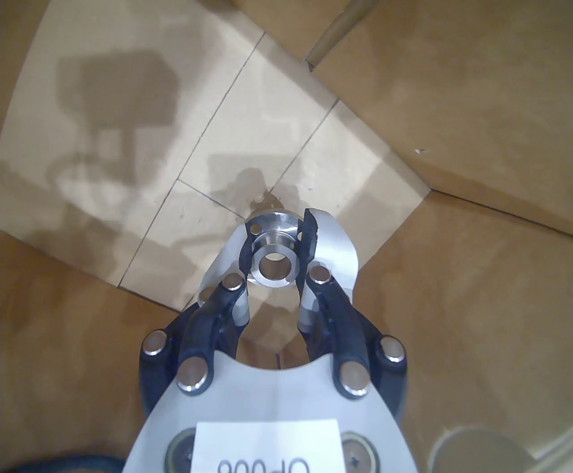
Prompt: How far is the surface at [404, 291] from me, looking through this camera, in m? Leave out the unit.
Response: 0.155

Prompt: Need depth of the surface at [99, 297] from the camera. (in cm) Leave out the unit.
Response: 16.3

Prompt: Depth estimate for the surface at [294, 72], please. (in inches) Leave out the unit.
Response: 5.3

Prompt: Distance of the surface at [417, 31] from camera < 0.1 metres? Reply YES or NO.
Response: YES

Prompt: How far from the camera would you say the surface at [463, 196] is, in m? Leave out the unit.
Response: 0.143

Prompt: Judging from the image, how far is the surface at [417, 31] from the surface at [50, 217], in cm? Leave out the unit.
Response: 23.2

